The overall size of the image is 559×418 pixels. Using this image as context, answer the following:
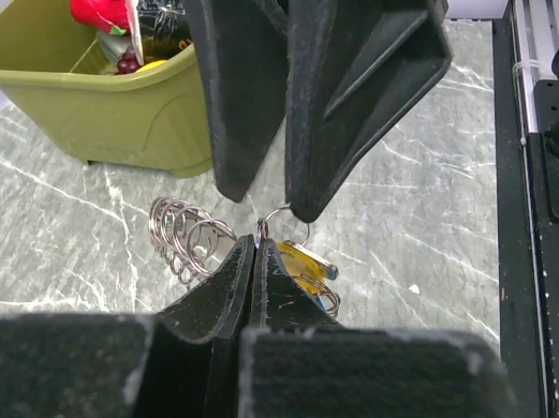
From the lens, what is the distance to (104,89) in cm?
36.4

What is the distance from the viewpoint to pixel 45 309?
1.433ft

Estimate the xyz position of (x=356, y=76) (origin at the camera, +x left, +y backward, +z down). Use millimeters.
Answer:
(-25, -135, -43)

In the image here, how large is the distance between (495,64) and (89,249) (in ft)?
1.817

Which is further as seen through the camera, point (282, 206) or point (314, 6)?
point (282, 206)

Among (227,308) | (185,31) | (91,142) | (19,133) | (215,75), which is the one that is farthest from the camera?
(19,133)

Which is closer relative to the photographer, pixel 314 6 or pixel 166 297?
pixel 314 6

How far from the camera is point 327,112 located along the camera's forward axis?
131mm

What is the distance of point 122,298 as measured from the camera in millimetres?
431

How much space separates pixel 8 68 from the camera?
0.470 meters

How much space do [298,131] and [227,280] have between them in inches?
2.07

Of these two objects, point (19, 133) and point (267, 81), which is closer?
point (267, 81)

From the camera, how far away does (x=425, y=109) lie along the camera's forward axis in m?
0.513

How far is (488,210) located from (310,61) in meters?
0.368

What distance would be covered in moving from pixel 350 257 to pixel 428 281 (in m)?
0.076

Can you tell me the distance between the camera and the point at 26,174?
0.555 meters

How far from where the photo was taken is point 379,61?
136mm

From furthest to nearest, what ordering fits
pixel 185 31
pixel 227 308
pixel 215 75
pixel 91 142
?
pixel 91 142 → pixel 185 31 → pixel 215 75 → pixel 227 308

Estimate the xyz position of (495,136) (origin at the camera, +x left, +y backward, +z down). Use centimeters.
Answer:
(-24.6, -47.6, -8.3)

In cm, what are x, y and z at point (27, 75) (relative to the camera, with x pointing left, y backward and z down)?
(23.5, -38.2, -12.4)

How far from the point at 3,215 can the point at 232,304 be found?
21.55 inches

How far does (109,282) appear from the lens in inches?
17.46

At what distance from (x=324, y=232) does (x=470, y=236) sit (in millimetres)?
143
